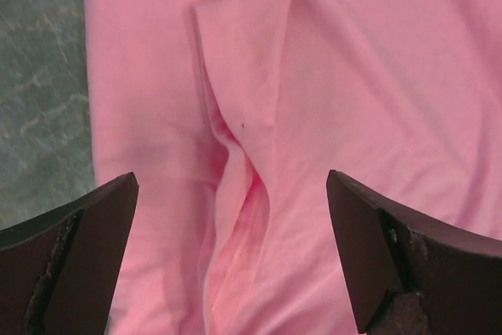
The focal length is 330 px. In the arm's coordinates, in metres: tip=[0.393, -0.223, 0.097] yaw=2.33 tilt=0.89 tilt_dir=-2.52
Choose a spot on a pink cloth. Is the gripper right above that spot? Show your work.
Pink cloth: at (261, 62)
Where the gripper would land: (213, 166)
Gap right in the picture ≈ 0.034 m
Gap up in the picture ≈ 0.072 m
Picture right, in the arm's axes = (cos(yaw), sin(yaw)) = (cos(2.33), sin(2.33)) = (-0.688, 0.725)
Picture up, in the arm's axes = (-sin(yaw), cos(yaw)) = (-0.725, -0.688)
Move = gap right × picture right + gap up × picture up = 0.034 × (-0.688, 0.725) + 0.072 × (-0.725, -0.688) = (-0.076, -0.025) m
Target = tip + move = (0.393, -0.223) + (-0.076, -0.025) = (0.317, -0.248) m
Distance to move = √((-0.076)² + (-0.025)²) = 0.080 m
Lined up (within 0.02 m)? 0.080 ≥ 0.02, so no
